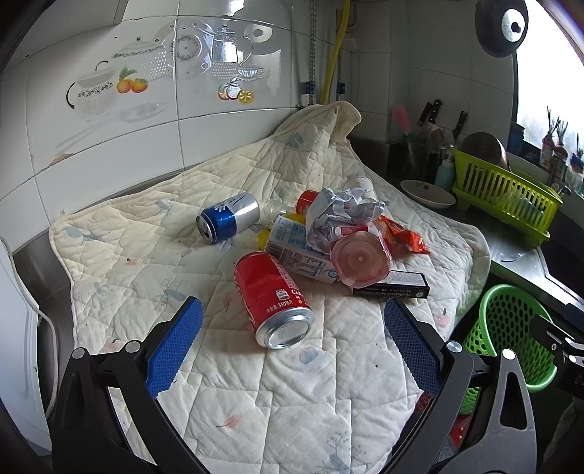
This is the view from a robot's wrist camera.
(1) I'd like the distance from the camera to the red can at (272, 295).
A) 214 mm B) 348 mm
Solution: A)
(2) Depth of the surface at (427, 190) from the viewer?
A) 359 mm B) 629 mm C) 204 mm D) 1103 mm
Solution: B)
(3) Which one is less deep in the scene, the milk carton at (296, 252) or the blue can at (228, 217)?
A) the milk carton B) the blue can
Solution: A)
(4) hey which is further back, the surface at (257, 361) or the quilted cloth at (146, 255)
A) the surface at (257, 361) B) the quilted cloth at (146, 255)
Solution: B)
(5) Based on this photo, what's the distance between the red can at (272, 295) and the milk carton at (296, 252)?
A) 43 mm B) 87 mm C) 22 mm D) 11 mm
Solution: B)
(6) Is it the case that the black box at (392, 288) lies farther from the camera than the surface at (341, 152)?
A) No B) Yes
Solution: A)
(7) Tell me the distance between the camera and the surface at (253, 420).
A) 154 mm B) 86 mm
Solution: A)
